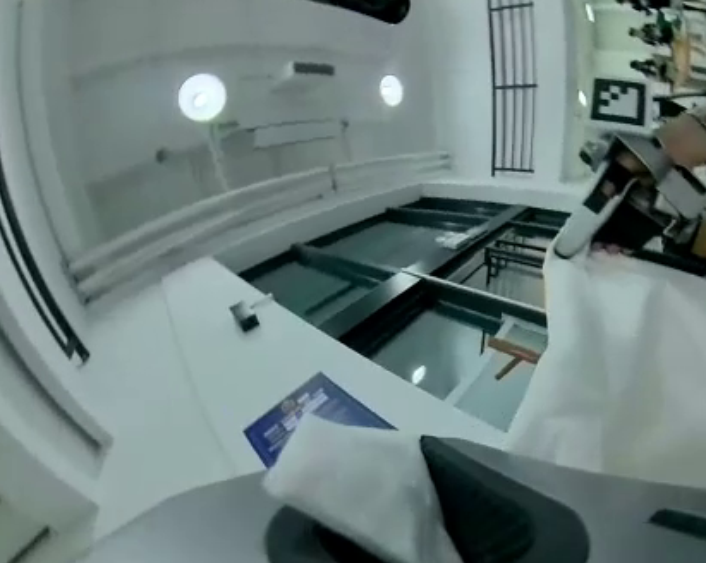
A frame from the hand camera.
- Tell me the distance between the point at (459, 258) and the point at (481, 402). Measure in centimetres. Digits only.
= 139.0
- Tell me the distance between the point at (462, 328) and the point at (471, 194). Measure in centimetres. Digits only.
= 323.7
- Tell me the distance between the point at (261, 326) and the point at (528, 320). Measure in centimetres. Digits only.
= 141.8
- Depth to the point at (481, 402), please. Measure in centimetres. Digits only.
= 95.6
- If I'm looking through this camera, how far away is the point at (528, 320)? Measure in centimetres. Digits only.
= 125.6
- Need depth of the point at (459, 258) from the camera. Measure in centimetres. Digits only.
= 208.1
